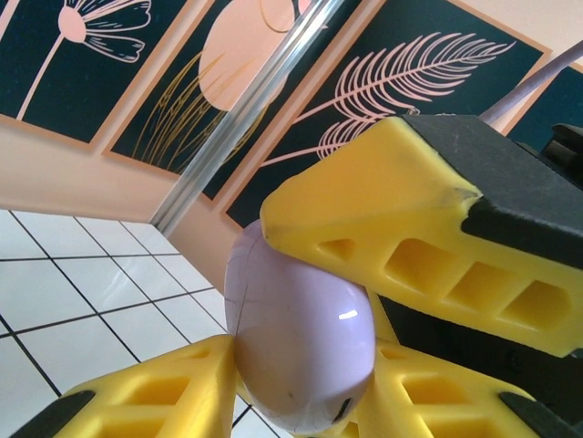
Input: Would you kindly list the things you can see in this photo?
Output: I can see yellow and black gripper fingers, a smooth lilac rounded object, white tiles, a shiny metallic strip and dark panels with botanical artwork.
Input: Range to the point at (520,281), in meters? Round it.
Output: 0.06m
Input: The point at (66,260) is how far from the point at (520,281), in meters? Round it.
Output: 0.52m
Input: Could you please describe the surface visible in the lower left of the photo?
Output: White square tiles with dark grout lines
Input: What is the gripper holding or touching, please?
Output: A smooth, rounded lilac object
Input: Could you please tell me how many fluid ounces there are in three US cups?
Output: There are 24 US fluid ounces in three US cups.
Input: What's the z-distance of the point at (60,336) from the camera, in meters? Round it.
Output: 0.36m
